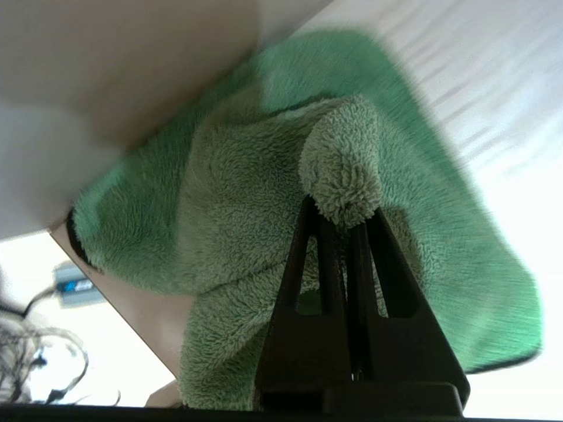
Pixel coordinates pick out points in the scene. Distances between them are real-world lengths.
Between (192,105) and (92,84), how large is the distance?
6.2cm

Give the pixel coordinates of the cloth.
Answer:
[339,158]

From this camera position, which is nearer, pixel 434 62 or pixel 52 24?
pixel 52 24

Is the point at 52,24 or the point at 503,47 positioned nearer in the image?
the point at 52,24

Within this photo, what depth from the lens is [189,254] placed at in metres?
0.149

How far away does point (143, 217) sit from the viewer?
0.166 meters

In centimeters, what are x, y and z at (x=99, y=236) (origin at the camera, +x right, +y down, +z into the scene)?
(-7.7, 1.1, 16.7)

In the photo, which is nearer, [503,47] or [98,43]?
[98,43]

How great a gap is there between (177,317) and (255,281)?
6.7 cm

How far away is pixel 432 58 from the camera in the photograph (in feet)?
0.549

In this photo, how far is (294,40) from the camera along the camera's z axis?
6.60 inches

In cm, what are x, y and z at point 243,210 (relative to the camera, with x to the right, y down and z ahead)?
(-1.4, 0.0, 14.4)

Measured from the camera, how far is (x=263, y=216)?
141 mm

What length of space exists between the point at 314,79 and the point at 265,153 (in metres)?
0.047

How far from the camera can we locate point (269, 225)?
0.459 feet

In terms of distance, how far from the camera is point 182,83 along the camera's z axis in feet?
0.492

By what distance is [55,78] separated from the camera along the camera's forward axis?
0.320 ft

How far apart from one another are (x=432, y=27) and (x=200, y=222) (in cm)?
13.2
